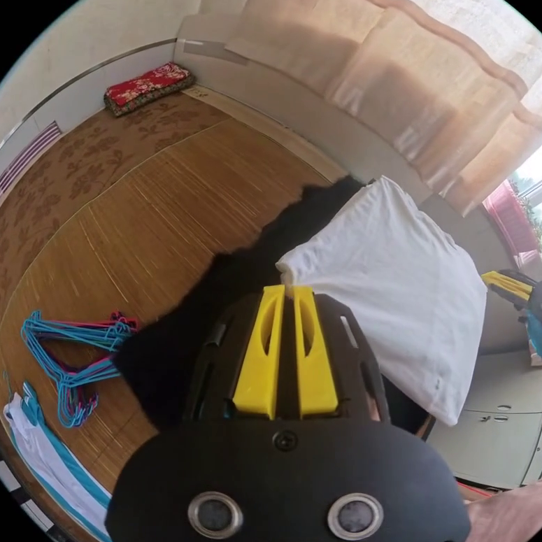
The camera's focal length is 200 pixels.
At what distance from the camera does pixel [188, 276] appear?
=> approximately 22.4 in
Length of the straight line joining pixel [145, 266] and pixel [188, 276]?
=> approximately 5.7 in
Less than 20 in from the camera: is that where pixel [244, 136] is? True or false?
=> false
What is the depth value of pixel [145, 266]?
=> approximately 21.6 in
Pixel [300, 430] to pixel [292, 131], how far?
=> approximately 43.6 in
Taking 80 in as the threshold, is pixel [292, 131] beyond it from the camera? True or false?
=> false
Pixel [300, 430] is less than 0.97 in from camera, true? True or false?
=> false
